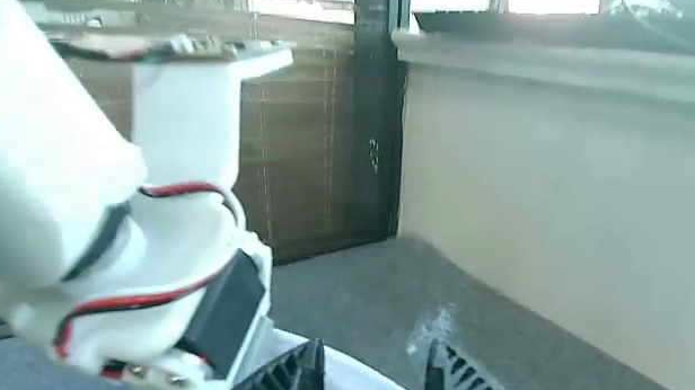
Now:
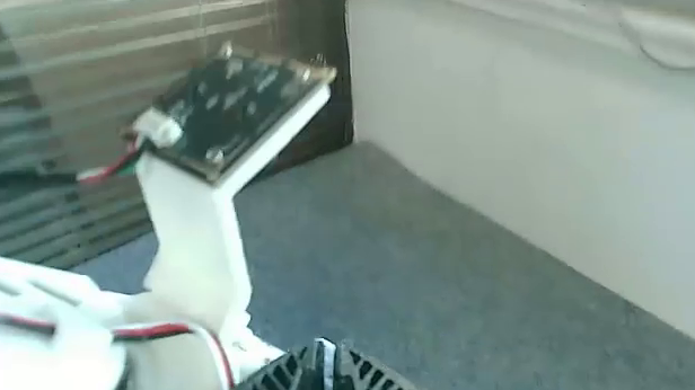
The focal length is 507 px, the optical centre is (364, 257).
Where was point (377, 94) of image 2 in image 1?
[427, 183]
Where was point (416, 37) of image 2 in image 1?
[476, 122]
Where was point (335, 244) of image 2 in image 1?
[368, 324]
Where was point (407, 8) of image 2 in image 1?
[469, 94]
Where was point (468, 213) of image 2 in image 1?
[522, 310]
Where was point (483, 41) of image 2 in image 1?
[550, 119]
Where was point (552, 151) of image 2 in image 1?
[629, 236]
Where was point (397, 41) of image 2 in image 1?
[455, 127]
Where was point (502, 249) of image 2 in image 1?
[565, 351]
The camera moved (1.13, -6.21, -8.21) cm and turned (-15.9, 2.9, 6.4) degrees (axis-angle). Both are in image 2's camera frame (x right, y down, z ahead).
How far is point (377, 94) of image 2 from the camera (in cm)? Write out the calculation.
Same point in image 1: (427, 183)
Lens distortion: small
With the camera's turn undone = (427, 183) rotated by (15.9, -2.9, -6.4) degrees = (388, 24)
Shift in y = 24 − 94 = -70 px
Pixels from centre = 24 − 257 = -233 px
Depth = (focal length × move down − pixels from centre × move ahead) / shift = (507 × (-6.21) − (-233) × (-8.21)) / (-70) = (-3148.47 − 1912.93) / (-70) = -5061.4 / (-70) = 72.3 cm
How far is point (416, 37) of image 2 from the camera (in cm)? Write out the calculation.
Same point in image 1: (476, 122)
Lens distortion: small
With the camera's turn undone = (476, 122) rotated by (15.9, -2.9, -6.4) degrees = (436, -55)
Shift in y = -55 − 37 = -92 px
Pixels from centre = -55 − 257 = -312 px
Depth = (focal length × move down − pixels from centre × move ahead) / shift = (507 × (-6.21) − (-312) × (-8.21)) / (-92) = (-3148.47 − 2561.52) / (-92) = -5709.99 / (-92) = 62.1 cm
